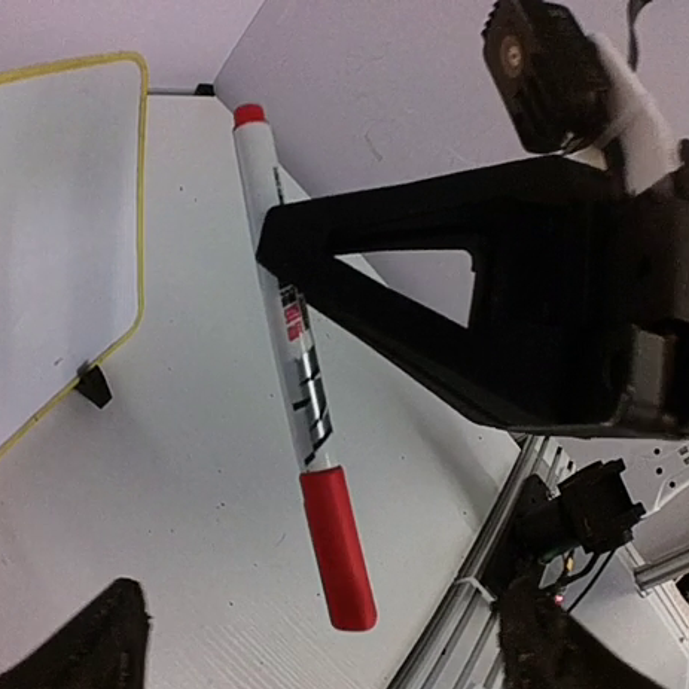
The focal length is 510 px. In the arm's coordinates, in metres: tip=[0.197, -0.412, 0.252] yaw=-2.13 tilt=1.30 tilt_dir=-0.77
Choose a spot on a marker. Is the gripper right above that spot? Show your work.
Marker: pixel (329, 512)
Where the gripper would land: (92, 674)
Error right in the picture ≈ 0.001 m
Error up in the picture ≈ 0.022 m
Picture right, in the arm's axes = (cos(yaw), sin(yaw)) = (cos(-2.13), sin(-2.13)) = (-0.531, -0.848)
Picture up, in the arm's axes = (-sin(yaw), cos(yaw)) = (0.848, -0.531)
Move = error right · picture right + error up · picture up = 0.001 · (-0.531, -0.848) + 0.022 · (0.848, -0.531) = (0.018, -0.013) m
Target = tip + move = (0.197, -0.412) + (0.018, -0.013) = (0.215, -0.425) m
Length of the move = √(0.018² + (-0.013)²) = 0.022 m
Lined up (within 0.02 m)? 0.022 ≥ 0.02, so no
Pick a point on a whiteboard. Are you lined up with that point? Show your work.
Whiteboard: pixel (5, 177)
Where the gripper would land: (92, 674)
Error right in the picture ≈ -0.136 m
Error up in the picture ≈ 0.164 m
Picture right, in the arm's axes = (cos(yaw), sin(yaw)) = (cos(-2.13), sin(-2.13)) = (-0.531, -0.848)
Picture up, in the arm's axes = (-sin(yaw), cos(yaw)) = (0.848, -0.531)
Move = error right · picture right + error up · picture up = -0.136 · (-0.531, -0.848) + 0.164 · (0.848, -0.531) = (0.211, 0.028) m
Target = tip + move = (0.197, -0.412) + (0.211, 0.028) = (0.408, -0.384) m
Length of the move = √(0.211² + 0.028²) = 0.213 m
Lined up (within 0.02 m)? 0.213 ≥ 0.02, so no
